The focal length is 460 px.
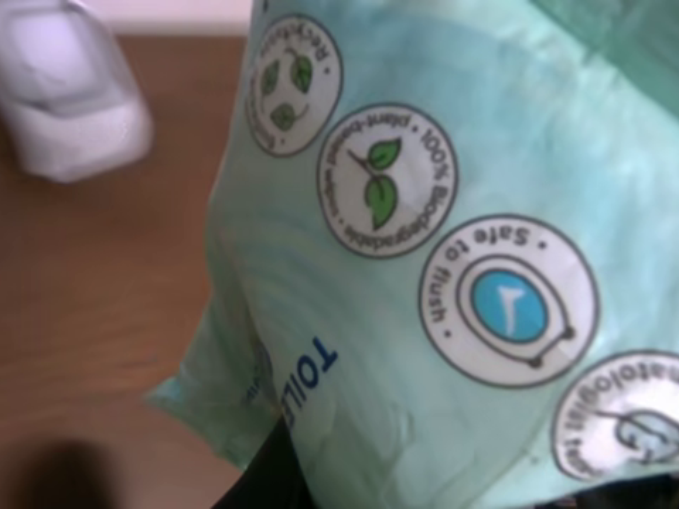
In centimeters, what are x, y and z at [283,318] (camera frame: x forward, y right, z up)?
(6.5, -0.8, -0.9)

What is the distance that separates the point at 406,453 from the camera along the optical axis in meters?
0.057

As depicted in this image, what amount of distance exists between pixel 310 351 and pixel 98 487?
1.181ft

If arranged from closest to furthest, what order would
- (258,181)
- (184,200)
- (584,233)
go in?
(584,233)
(258,181)
(184,200)

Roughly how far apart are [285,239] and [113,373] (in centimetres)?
35.9

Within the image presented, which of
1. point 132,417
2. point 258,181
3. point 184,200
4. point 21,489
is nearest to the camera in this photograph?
point 258,181

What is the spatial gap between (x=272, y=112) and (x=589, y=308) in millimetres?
50

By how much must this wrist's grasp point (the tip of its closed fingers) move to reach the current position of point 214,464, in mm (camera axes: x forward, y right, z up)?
(285, -103, -141)

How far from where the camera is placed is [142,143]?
0.444 metres

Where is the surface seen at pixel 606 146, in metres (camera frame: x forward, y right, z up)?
(0.052, 0.031, 0.012)

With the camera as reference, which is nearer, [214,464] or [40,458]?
[40,458]

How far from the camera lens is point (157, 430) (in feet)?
1.205

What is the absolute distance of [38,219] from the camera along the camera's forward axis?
37.6 centimetres

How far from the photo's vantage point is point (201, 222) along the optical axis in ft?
1.470

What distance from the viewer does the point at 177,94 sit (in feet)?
1.584

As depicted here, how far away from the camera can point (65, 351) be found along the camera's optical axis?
1.160ft

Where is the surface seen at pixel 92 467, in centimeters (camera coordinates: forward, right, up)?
(33.7, -18.3, -15.7)

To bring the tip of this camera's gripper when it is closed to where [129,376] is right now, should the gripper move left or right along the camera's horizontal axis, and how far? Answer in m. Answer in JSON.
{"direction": "left", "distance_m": 0.169}

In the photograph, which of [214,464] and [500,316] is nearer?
[500,316]

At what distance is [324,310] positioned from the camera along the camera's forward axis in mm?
61

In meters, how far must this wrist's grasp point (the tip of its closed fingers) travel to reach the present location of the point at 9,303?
0.354

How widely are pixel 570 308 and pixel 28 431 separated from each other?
0.389 m

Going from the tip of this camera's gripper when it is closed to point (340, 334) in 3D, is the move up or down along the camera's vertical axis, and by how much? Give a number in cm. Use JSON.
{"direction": "up", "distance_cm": 2.3}

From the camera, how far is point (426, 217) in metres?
0.056

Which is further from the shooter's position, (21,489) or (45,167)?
(45,167)

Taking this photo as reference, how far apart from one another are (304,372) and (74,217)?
398 mm

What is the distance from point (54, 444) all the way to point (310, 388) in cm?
35.7
